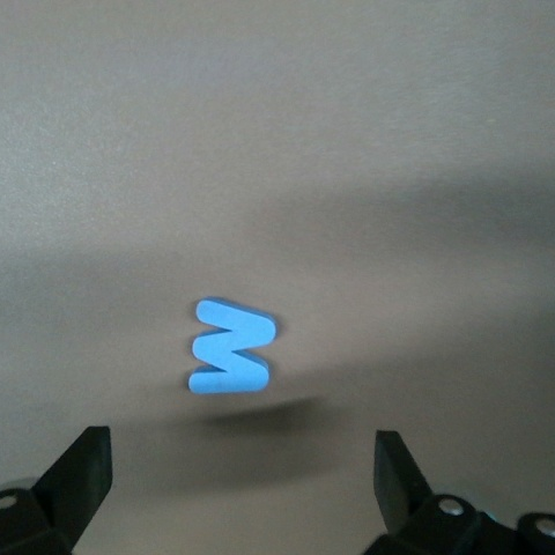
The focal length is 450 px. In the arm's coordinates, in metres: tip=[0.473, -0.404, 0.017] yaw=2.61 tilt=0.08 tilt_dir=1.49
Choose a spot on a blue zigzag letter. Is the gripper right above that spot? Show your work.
Blue zigzag letter: at (236, 370)
Spot straight below the gripper: (245, 420)
Gap right in the image ~ -0.003 m
Gap up in the image ~ 0.024 m
Image right, in the arm's axes = (cos(yaw), sin(yaw)) = (cos(2.61), sin(2.61)) = (-0.862, 0.507)
Image up, in the arm's axes = (-sin(yaw), cos(yaw)) = (-0.507, -0.862)
Move = gap right * image right + gap up * image up = -0.003 * (-0.862, 0.507) + 0.024 * (-0.507, -0.862) = (-0.010, -0.022) m
New position = tip + move = (0.473, -0.404) + (-0.010, -0.022) = (0.463, -0.426) m
Distance to move = sqrt((-0.010)**2 + (-0.022)**2) = 0.024 m
Lined up (within 0.02 m)? 0.024 >= 0.02, so no
